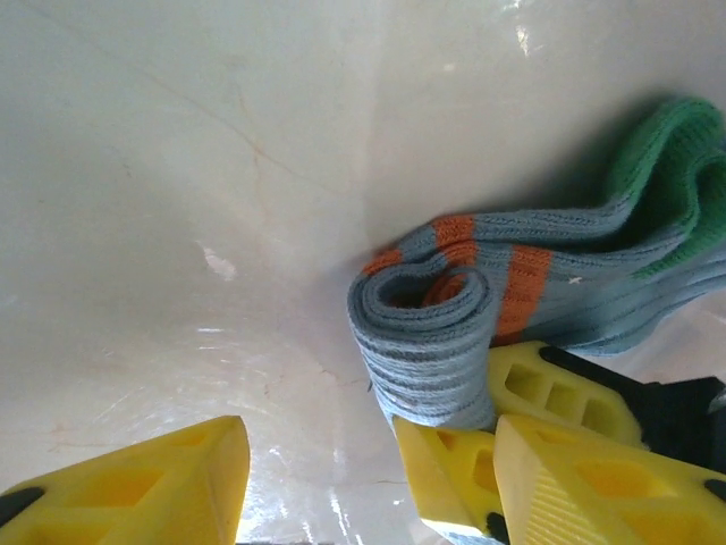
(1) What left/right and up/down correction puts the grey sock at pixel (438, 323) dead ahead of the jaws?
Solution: Right by 1.4 cm / up by 2.1 cm.
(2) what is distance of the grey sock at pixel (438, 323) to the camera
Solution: Approximately 9.5 cm.
